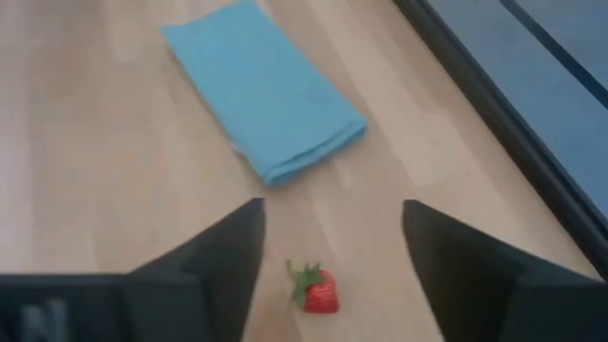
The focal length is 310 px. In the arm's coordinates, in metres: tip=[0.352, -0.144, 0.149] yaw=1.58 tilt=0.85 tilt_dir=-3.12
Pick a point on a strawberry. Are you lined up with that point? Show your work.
Strawberry: pixel (316, 291)
Where the gripper would land if lowered straight down: (319, 277)
Error right in the image ≈ -0.002 m
Error up in the image ≈ -0.009 m
Image right, in the arm's axes = (cos(yaw), sin(yaw)) = (cos(1.58), sin(1.58)) = (-0.009, 1.000)
Image up, in the arm's axes = (-sin(yaw), cos(yaw)) = (-1.000, -0.009)
Move = error right × image right + error up × image up = -0.002 × (-0.009, 1.000) + (-0.009) × (-1.000, -0.009) = (0.009, -0.002) m
Goal = tip + move = (0.352, -0.144) + (0.009, -0.002) = (0.361, -0.146) m
Length of the move = √(0.009² + (-0.002)²) = 0.009 m
Lined up (within 0.02 m)? 0.009 < 0.02, so yes
